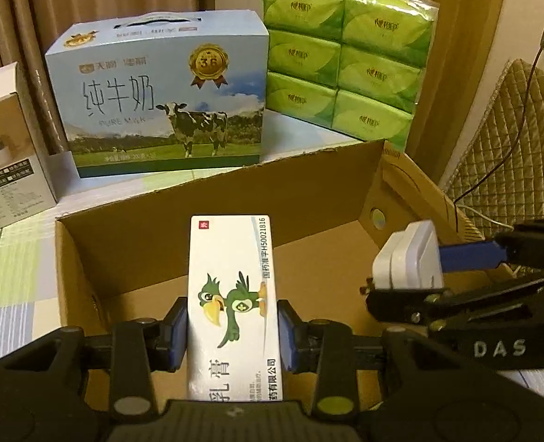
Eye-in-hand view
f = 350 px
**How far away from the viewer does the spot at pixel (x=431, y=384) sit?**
2.5 in.

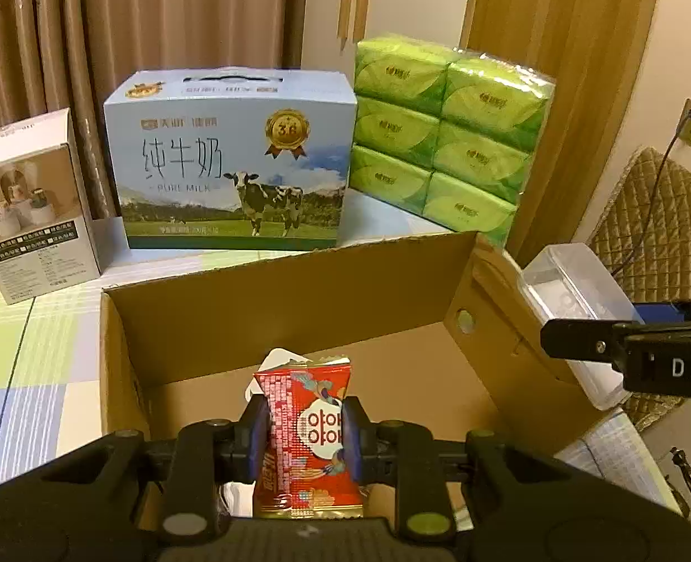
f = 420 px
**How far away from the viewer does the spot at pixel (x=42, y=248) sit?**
14.7 in.

